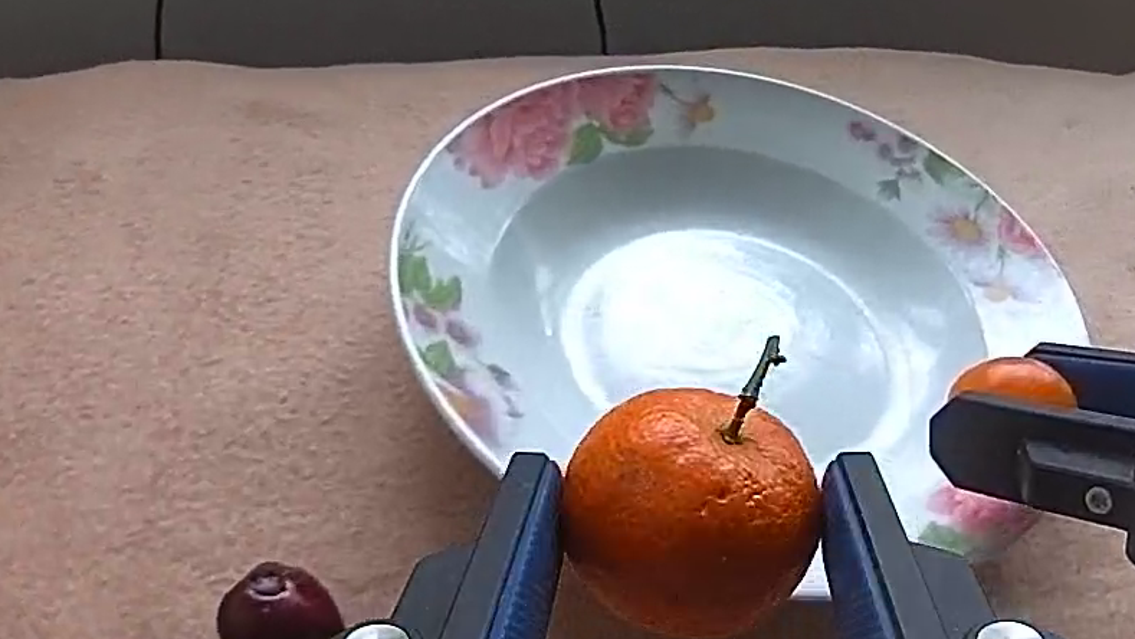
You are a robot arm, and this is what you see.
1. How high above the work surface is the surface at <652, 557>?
about 6.8 cm
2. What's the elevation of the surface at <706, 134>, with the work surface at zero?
about 2.0 cm
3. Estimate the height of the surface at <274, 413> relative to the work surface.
about 0.0 cm
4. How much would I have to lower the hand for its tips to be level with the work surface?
about 5.7 cm
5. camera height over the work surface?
about 16.5 cm
